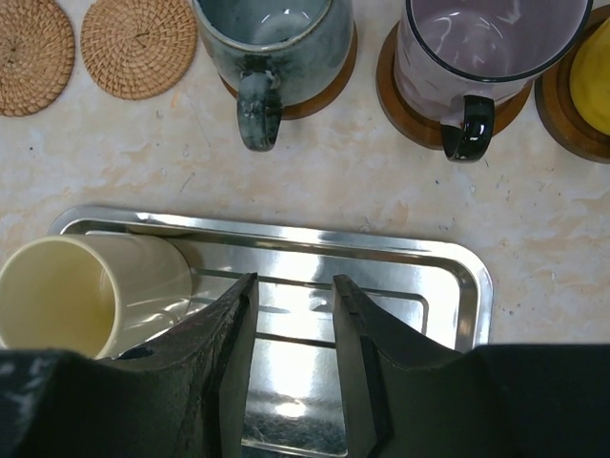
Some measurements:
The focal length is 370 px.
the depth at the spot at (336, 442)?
Around 28.2 centimeters.
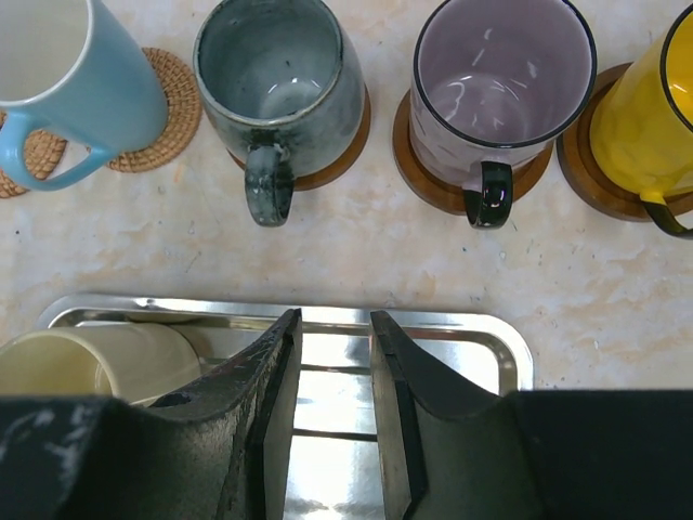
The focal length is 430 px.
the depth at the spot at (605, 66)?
Around 29.8 centimeters.
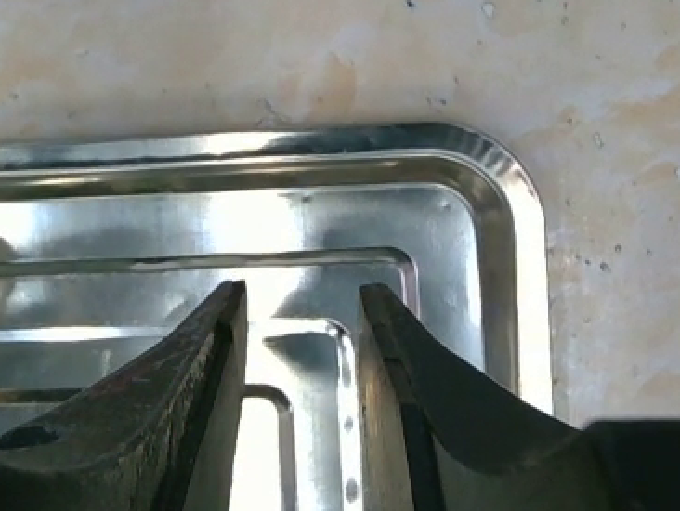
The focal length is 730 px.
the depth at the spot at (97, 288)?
Around 24.7 centimeters.
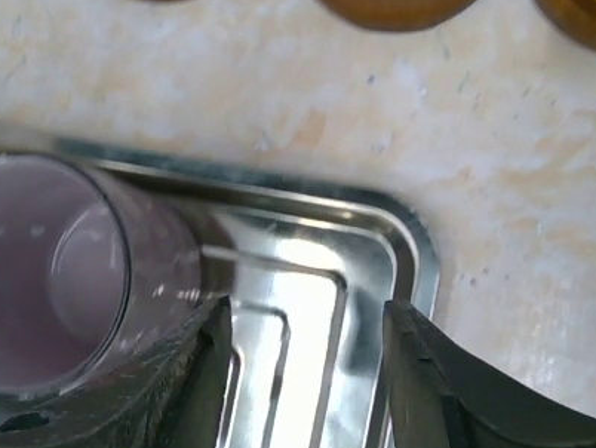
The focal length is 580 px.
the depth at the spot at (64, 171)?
Around 21.5 centimeters.
